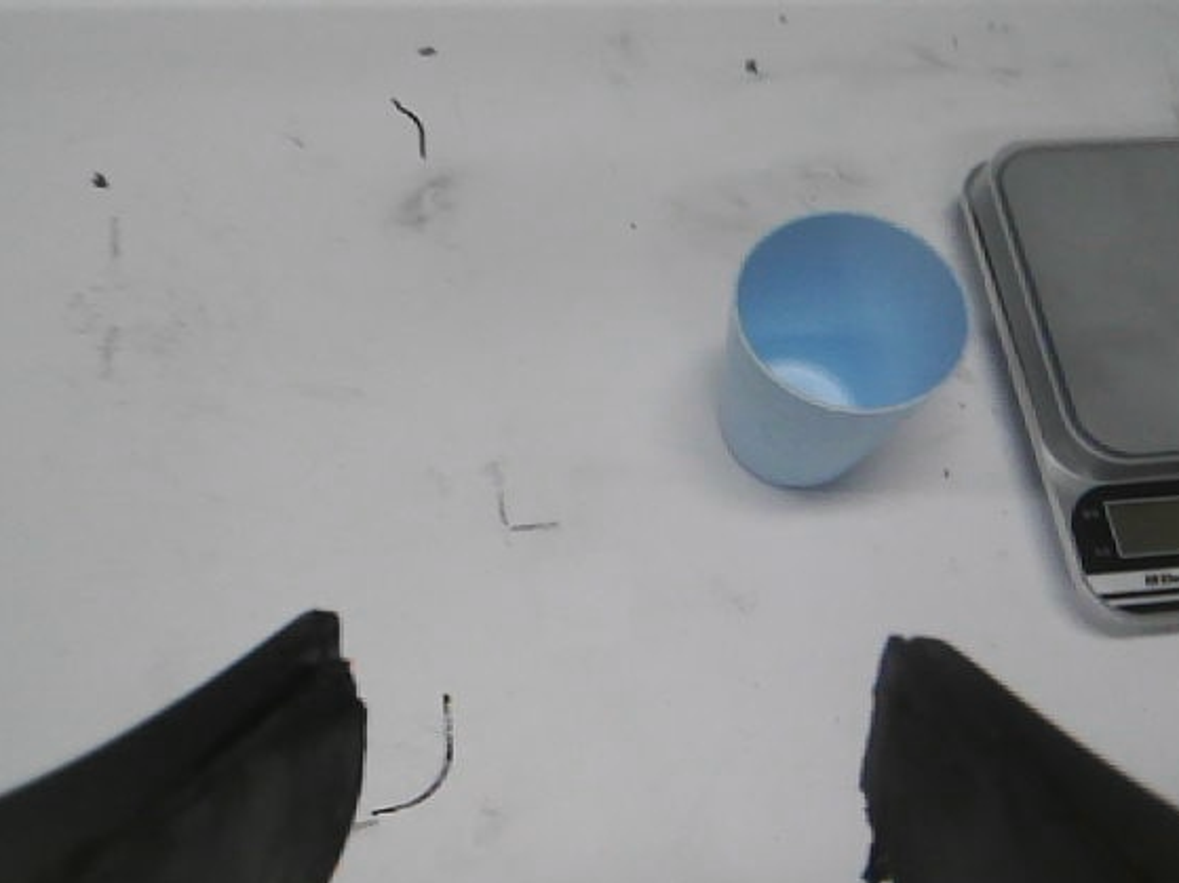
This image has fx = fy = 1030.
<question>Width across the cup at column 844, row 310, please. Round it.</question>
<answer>About 4 inches, judging by the image.</answer>
